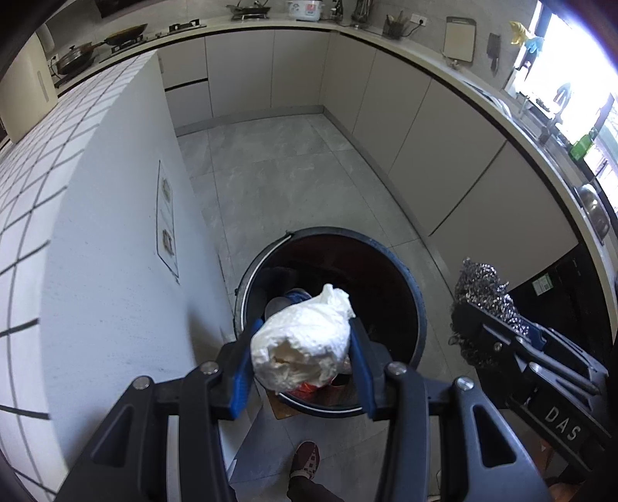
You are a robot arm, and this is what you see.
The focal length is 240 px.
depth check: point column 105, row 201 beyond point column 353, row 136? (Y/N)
N
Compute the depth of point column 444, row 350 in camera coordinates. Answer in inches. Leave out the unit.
36.8
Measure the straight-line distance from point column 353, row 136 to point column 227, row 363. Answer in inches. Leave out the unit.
66.5
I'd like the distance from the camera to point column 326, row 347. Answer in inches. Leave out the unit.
3.6
